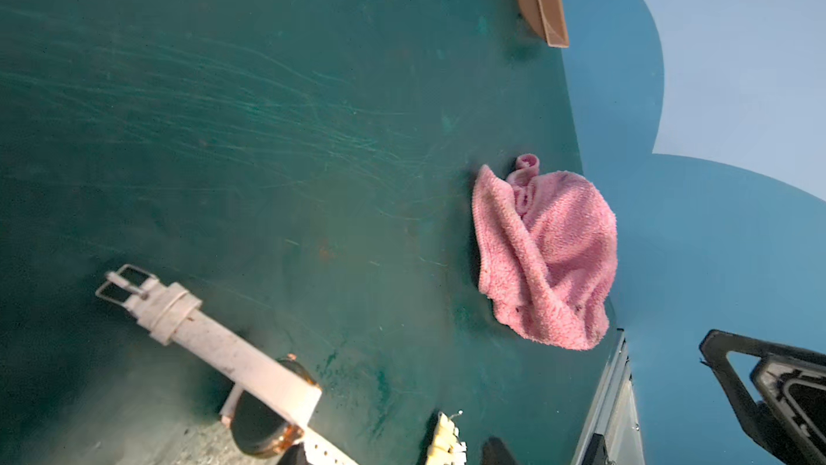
Question: For the white-strapped watch at pixel (x=238, y=359), what's the left/right correction for the gripper? Round it. Tell me briefly.
Answer: Approximately 5 cm to the left.

